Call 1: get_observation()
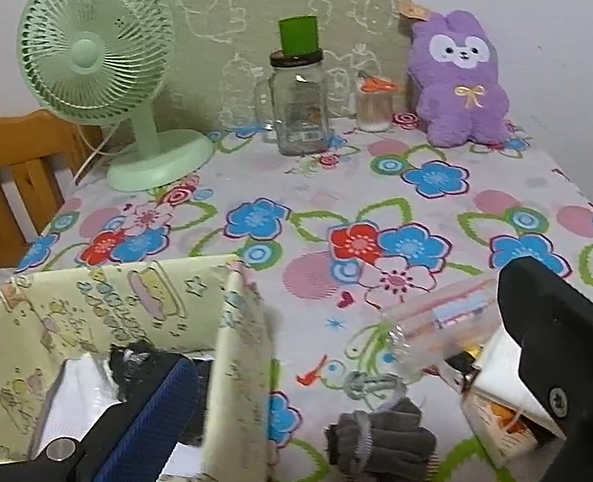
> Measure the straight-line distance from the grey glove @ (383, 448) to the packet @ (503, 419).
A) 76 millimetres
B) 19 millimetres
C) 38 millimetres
A)
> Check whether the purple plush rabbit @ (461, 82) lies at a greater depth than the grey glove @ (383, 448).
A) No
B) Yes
B)
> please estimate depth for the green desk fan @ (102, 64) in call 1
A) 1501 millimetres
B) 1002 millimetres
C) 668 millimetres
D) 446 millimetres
D)
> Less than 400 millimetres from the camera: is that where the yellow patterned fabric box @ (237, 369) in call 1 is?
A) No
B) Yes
B)
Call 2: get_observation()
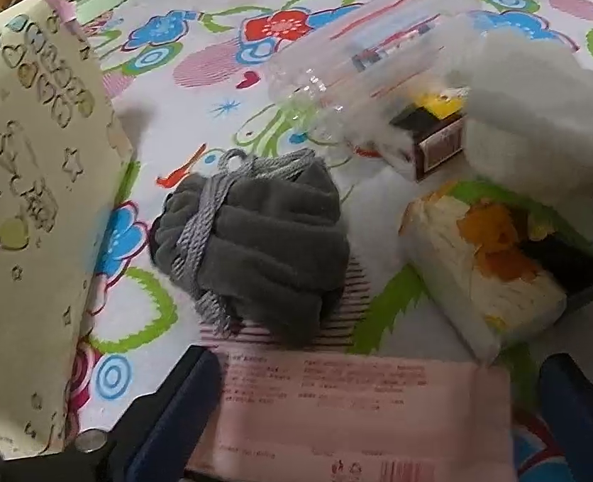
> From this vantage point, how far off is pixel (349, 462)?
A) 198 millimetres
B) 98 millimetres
B)
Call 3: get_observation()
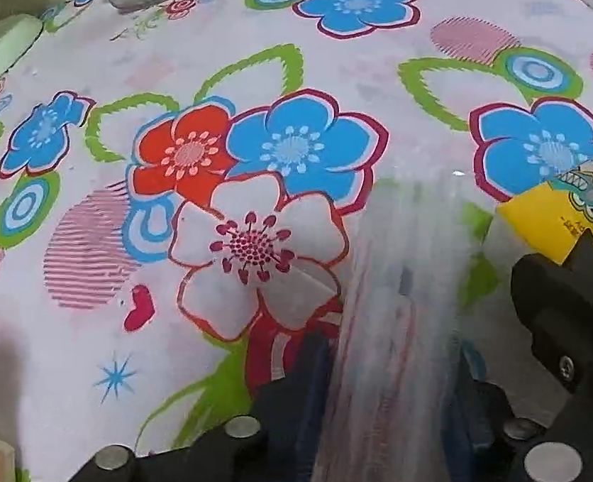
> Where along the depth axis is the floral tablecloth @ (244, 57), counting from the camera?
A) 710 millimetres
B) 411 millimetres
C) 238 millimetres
C)
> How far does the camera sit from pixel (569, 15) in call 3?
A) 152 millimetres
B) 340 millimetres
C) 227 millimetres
C)
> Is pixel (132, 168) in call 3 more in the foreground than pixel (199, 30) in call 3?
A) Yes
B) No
A)
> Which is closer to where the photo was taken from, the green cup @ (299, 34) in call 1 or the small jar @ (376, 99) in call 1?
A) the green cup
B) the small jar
A)
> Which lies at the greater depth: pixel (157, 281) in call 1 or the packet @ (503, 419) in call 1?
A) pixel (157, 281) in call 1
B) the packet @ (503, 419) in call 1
A)
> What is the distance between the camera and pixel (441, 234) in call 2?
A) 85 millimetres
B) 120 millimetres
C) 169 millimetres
B)
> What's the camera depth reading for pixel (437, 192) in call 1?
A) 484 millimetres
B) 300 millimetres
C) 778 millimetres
A)
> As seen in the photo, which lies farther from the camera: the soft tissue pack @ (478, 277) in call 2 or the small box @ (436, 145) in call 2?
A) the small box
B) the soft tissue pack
A)
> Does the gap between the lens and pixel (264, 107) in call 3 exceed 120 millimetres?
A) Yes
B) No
A)
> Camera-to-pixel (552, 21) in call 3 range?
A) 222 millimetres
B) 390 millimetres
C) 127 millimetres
A)
